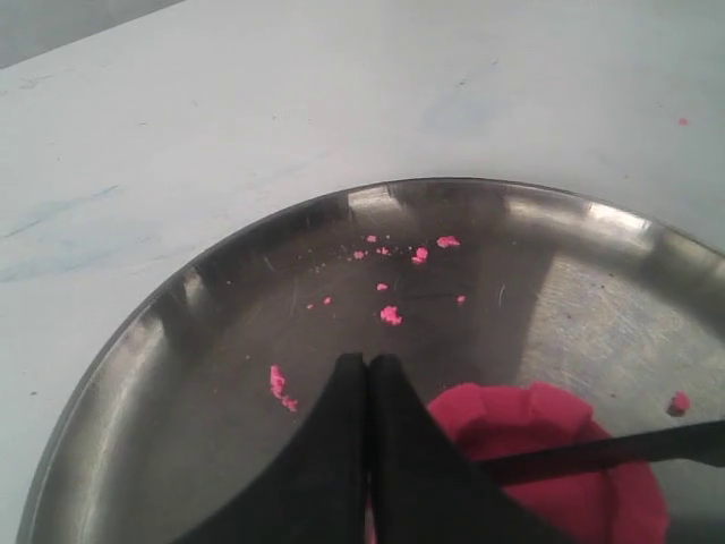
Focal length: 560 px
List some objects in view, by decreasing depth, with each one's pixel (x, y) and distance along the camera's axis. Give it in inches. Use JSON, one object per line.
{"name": "pink dough crumb", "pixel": [445, 241], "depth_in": 9.6}
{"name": "pink dough crumb", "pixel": [421, 254], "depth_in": 9.4}
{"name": "round metal tray", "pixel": [480, 281], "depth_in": 9.1}
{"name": "pink dough crumb", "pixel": [389, 314], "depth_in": 8.6}
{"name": "pink dough crumb", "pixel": [278, 381], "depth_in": 7.7}
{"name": "pink dough crumb", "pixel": [680, 404], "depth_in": 7.5}

